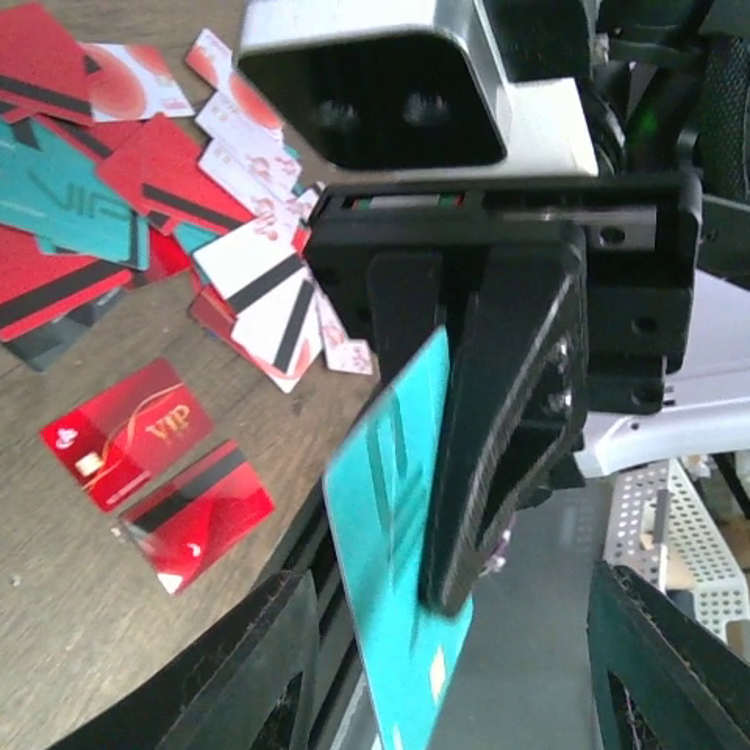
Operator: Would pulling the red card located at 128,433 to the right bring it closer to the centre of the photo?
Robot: yes
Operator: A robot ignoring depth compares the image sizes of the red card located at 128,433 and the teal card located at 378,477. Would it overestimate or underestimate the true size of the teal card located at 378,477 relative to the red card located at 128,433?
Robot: overestimate
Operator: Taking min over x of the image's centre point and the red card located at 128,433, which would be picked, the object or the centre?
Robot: the object
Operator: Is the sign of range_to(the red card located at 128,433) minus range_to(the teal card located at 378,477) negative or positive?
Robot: positive
